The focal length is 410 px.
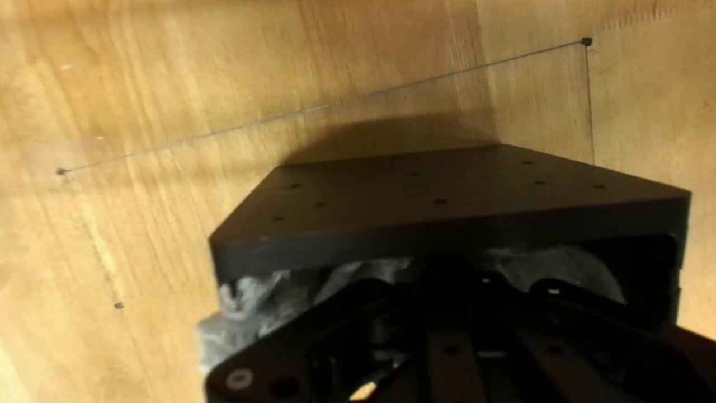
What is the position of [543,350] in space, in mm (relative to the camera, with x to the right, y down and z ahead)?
(40, 32, 88)

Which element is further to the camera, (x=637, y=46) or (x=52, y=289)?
(x=52, y=289)

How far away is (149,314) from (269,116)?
148mm

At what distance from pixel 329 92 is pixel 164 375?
21.4 centimetres

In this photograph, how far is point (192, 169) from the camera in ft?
0.782

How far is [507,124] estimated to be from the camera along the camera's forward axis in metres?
0.238

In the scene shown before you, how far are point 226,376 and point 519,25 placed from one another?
22.5 centimetres

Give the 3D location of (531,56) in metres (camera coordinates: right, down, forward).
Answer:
(0.096, -0.082, 0.229)

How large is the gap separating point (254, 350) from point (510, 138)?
0.198 m

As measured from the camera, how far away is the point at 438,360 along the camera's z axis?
8.5 cm

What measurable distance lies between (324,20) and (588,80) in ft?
0.499

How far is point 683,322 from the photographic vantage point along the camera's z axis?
0.275m

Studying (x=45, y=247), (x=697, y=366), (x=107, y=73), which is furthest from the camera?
(x=45, y=247)

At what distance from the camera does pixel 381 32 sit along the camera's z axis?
0.732 feet

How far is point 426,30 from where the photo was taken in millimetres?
224

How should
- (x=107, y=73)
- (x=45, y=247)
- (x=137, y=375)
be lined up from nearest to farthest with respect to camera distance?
1. (x=107, y=73)
2. (x=45, y=247)
3. (x=137, y=375)

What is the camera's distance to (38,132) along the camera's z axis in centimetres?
22.9

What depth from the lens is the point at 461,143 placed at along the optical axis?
24.0 cm

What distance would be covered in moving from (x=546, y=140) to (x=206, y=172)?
20.0 cm

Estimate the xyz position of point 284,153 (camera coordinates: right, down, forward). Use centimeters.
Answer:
(-4.3, -2.9, 23.8)

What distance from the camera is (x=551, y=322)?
3.91 inches

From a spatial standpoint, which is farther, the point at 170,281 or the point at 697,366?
the point at 170,281

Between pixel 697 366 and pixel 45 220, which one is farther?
pixel 45 220
